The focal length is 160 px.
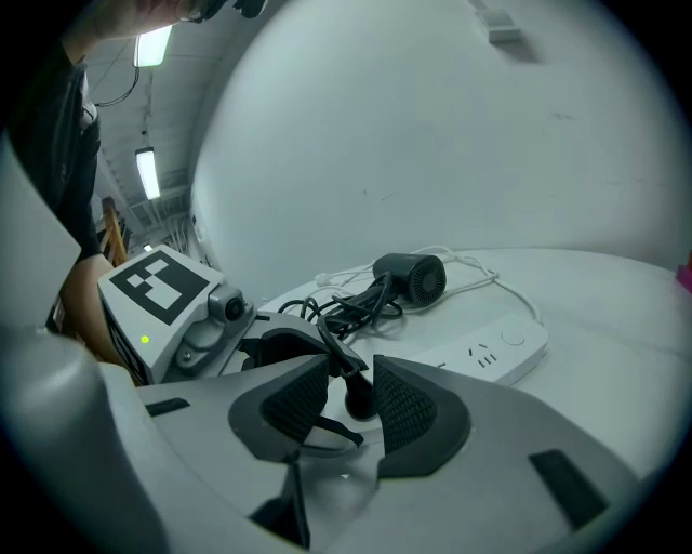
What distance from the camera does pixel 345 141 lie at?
1.418 ft

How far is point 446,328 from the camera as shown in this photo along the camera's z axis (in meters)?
0.18

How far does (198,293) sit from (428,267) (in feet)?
0.82

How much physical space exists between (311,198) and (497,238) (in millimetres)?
634

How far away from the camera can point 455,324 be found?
18.3 centimetres

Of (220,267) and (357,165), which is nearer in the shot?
(357,165)

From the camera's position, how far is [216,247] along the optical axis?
183.8cm

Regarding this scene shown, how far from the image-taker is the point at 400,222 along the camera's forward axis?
460mm

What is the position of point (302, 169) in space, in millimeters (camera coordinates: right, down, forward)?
(-181, -432, 573)

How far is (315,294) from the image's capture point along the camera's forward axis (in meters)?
0.39

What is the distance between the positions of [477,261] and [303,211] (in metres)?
0.65

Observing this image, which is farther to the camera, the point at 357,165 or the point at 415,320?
the point at 357,165

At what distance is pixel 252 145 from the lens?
2.200 ft

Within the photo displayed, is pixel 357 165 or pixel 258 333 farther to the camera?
pixel 357 165

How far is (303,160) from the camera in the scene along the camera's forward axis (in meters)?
0.55

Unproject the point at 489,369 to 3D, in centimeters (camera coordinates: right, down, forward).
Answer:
(10.8, 7.1, 9.1)

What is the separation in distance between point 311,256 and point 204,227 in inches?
93.59

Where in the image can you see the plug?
[356,395]
